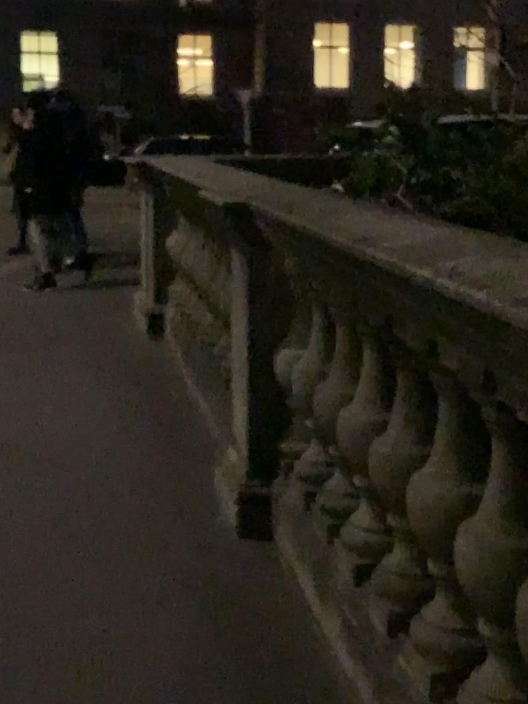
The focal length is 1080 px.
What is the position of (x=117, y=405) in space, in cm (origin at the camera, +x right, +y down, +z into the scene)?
(-64, 23, 476)

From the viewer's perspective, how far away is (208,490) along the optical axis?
3.74 metres

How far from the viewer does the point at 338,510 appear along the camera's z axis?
110 inches

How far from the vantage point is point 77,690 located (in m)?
2.49

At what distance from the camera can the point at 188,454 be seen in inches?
161

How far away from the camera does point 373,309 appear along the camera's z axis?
2.37 metres

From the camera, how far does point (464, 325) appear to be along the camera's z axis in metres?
1.77

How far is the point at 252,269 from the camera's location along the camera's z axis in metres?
3.50

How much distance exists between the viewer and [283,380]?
335 cm

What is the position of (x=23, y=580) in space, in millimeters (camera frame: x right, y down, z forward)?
(-671, 633, 3060)

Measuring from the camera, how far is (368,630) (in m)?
2.42
